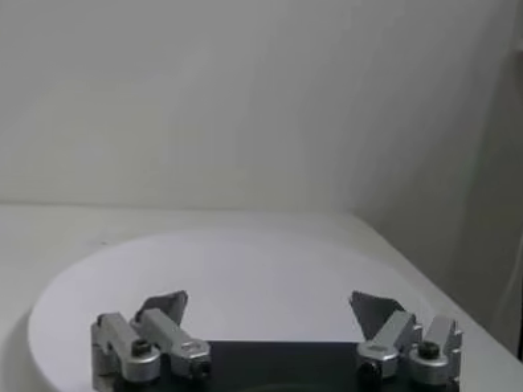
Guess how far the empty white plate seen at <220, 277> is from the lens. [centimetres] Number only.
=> 43.2
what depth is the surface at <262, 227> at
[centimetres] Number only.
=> 61.7
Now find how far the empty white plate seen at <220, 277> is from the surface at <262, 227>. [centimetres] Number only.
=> 19.4
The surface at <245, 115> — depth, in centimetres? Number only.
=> 63.8
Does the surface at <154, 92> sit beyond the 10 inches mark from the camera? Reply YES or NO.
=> YES
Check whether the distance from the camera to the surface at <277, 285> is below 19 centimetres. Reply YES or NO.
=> NO
